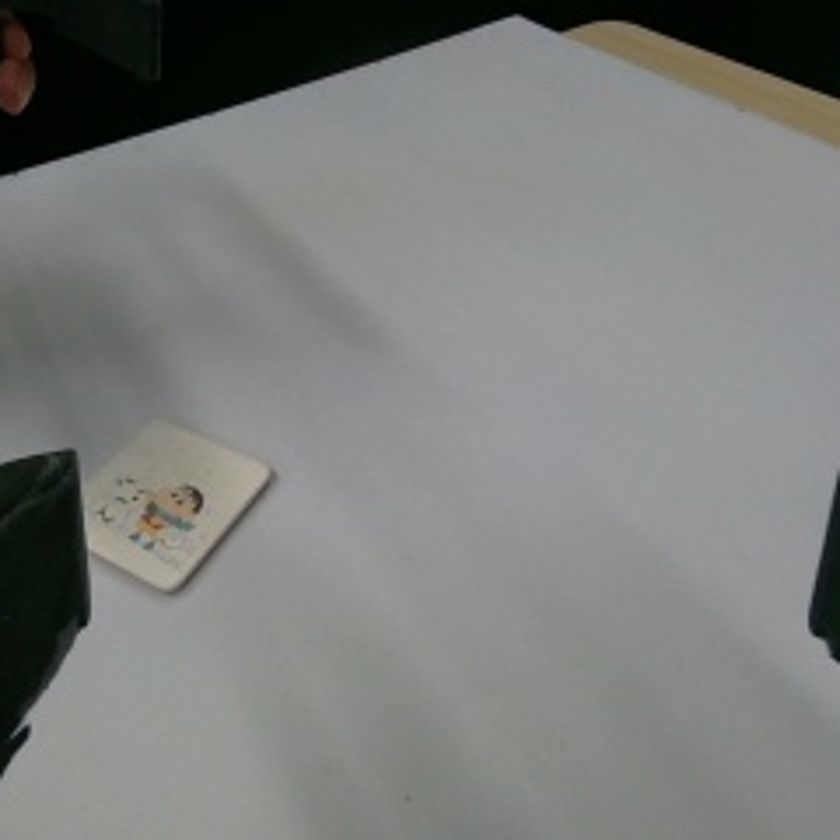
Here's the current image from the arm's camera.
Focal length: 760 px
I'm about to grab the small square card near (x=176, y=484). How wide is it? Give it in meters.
0.057m
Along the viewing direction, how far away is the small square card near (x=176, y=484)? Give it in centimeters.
27.3cm
